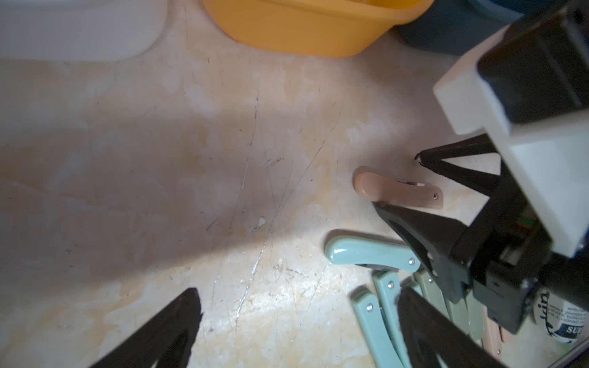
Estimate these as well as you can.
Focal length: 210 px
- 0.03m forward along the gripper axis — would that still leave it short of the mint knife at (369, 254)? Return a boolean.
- true
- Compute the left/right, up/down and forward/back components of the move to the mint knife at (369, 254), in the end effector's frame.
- right: 0.064m, down: 0.046m, forward: 0.071m
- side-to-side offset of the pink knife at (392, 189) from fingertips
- right: 0.089m
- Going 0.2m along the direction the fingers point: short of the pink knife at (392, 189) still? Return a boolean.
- false
